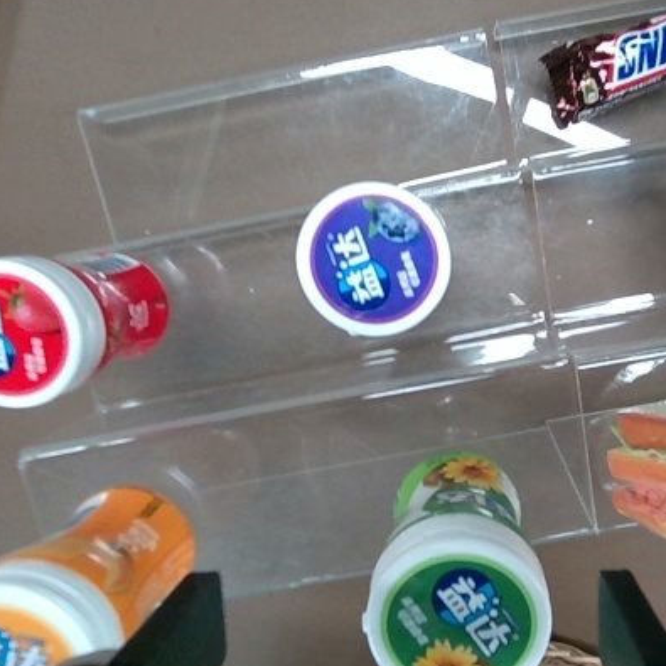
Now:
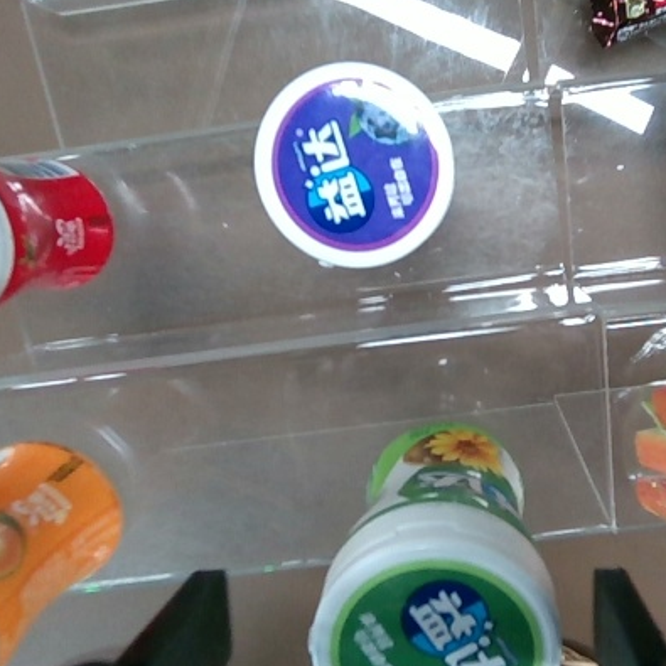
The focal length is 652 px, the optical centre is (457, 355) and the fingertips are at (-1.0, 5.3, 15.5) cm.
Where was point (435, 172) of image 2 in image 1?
[436, 259]
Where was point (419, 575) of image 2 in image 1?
[443, 566]
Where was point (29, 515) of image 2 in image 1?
[131, 544]
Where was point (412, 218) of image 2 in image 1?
[420, 295]
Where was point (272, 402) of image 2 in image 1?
[310, 443]
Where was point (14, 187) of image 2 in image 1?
[100, 284]
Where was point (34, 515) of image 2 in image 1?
[134, 544]
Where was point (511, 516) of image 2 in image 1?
[510, 522]
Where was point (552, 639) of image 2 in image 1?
[543, 610]
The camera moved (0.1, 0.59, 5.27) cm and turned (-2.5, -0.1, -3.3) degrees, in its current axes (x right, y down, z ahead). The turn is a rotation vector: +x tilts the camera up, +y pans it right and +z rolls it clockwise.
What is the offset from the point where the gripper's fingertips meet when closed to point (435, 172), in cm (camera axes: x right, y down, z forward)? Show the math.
Same point in image 1: (436, 259)
Lens distortion: small
Without the rotation = (436, 259) rotated by (2.5, 0.1, 3.3) degrees = (443, 229)
Parallax in y = 229 - 172 = 57 px
Pixels from centre = 229 - 355 = -126 px
Depth = (focal length * move down - pixels from centre * move ahead) / parallax = (652 * 0.59 - (-126) * 5.27) / 57 = (384.68 - (-664.02)) / 57 = 1048.7 / 57 = 18.4 cm
Right of the camera = (x - centre x) * depth / focal length = (435 - 457) * 18.4 / 652 = -0.6 cm
Down from the camera = (y - centre y) * depth / focal length = (172 - 355) * 18.4 / 652 = -5.2 cm
From the fingertips = (right, down, depth) - fingertips = (-0.6, -5.2, 18.4) - (-1.0, 5.3, 15.5) = (0.4, -10.5, 2.9) cm
Is that point where the fingertips would close? no
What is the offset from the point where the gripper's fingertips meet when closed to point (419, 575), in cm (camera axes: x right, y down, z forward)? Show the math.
Same point in image 1: (443, 566)
Lens distortion: small
Without the rotation = (443, 566) rotated by (2.5, 0.1, 3.3) degrees = (433, 534)
Parallax in y = 534 - 575 = -41 px
Pixels from centre = 534 - 355 = 179 px
Depth = (focal length * move down - pixels from centre * move ahead) / parallax = (652 * 0.59 - 179 * 5.27) / (-41) = (384.68 - 943.33) / (-41) = -558.65 / (-41) = 13.6 cm
Right of the camera = (x - centre x) * depth / focal length = (419 - 457) * 13.6 / 652 = -0.8 cm
Down from the camera = (y - centre y) * depth / focal length = (575 - 355) * 13.6 / 652 = 4.6 cm
From the fingertips = (right, down, depth) - fingertips = (-0.8, 4.6, 13.6) - (-1.0, 5.3, 15.5) = (0.2, -0.7, -1.9) cm
Is that point where the fingertips would close? yes
